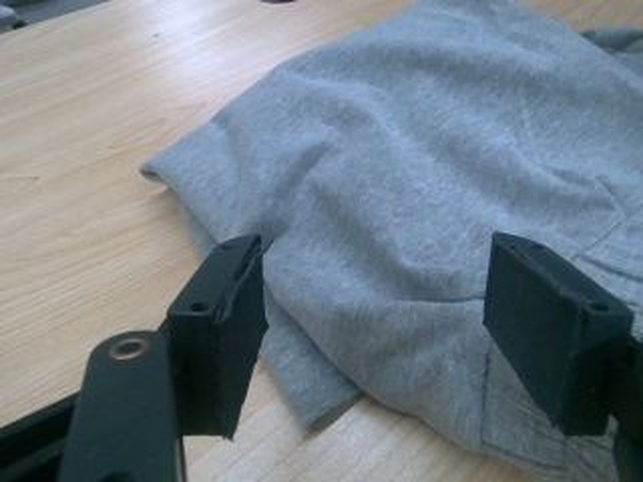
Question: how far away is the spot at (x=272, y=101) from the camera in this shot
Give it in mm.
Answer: Its depth is about 197 millimeters.

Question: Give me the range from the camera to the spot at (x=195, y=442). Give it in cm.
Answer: It's about 14.4 centimeters away.

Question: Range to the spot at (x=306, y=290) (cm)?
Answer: The camera is 14.8 centimeters from the spot at (x=306, y=290).

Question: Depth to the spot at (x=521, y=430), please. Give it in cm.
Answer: Approximately 10.5 centimeters.

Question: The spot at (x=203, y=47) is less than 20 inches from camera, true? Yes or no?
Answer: yes

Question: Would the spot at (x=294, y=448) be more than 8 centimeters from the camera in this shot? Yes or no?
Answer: yes

